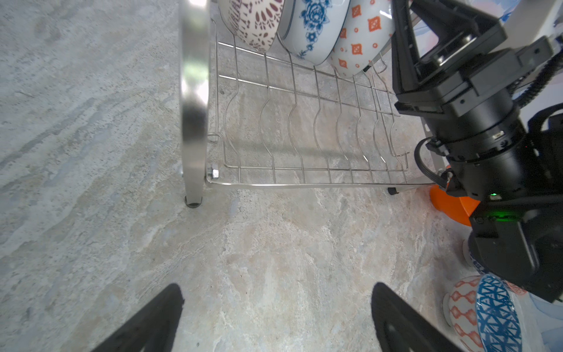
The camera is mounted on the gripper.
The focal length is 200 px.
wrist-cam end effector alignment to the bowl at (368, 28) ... 85 mm right and 123 mm up
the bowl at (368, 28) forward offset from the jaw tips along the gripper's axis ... 160 mm
